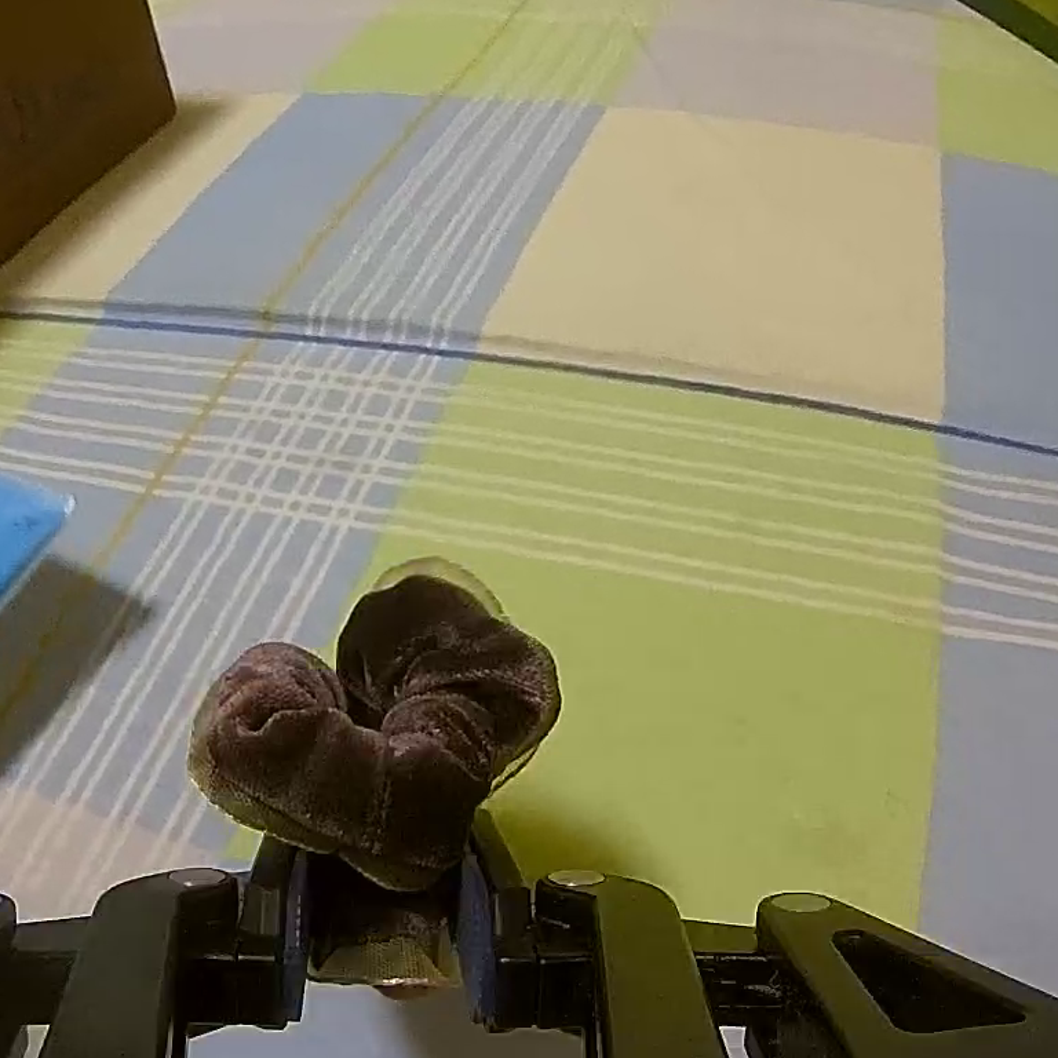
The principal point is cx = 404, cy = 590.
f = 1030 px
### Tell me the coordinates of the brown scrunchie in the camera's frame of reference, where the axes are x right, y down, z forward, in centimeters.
(-0.2, 2.0, 11.4)

